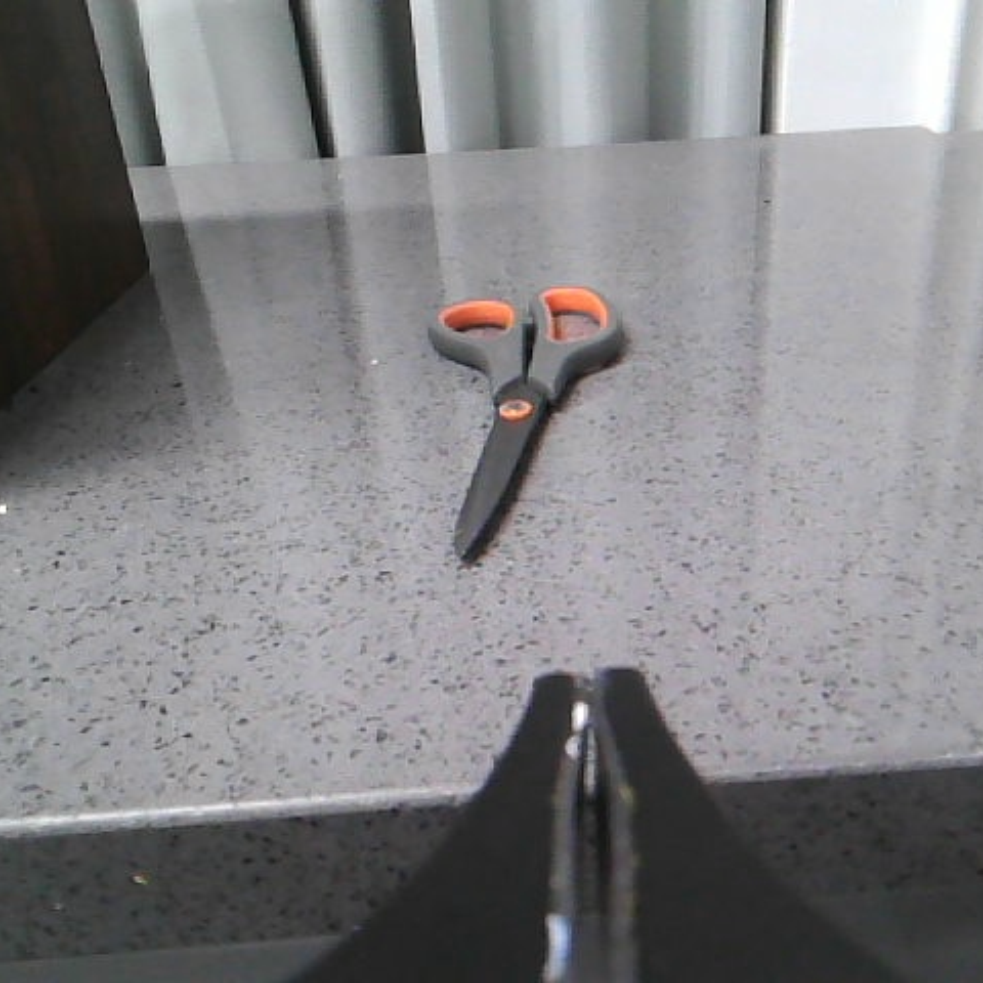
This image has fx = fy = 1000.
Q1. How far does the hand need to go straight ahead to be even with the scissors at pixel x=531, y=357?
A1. about 0.276 m

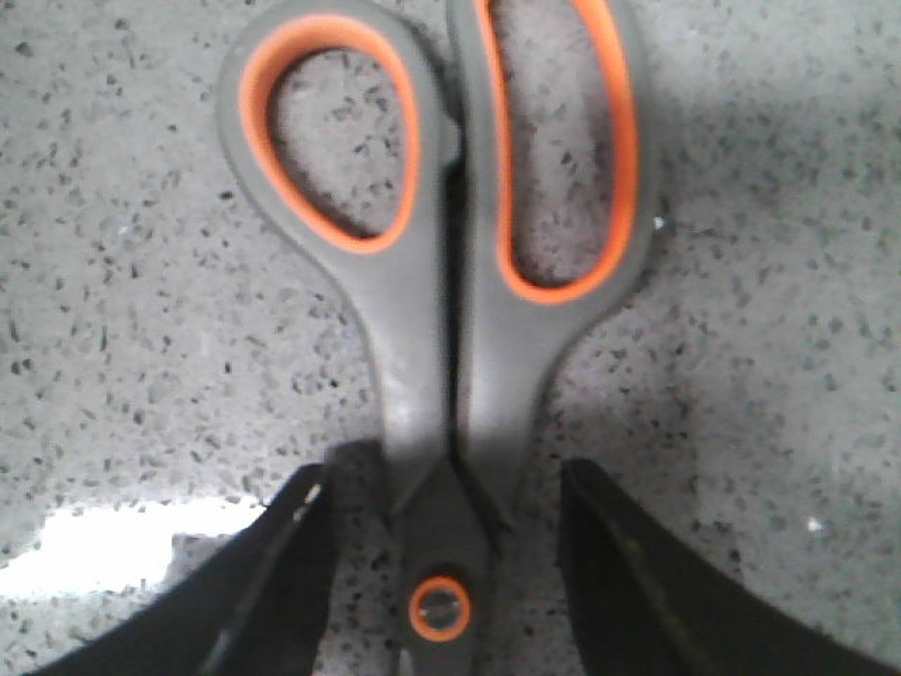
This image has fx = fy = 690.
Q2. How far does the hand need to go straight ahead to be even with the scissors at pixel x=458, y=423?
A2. about 0.007 m

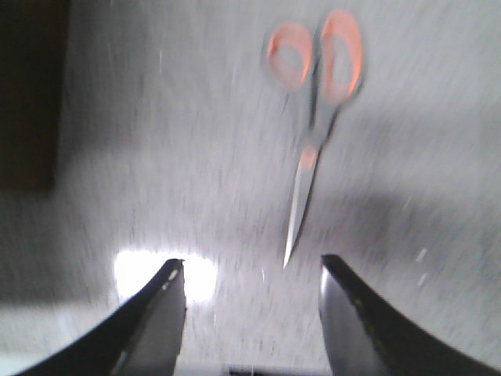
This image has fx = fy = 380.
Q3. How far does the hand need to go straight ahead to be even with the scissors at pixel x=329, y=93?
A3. about 0.202 m

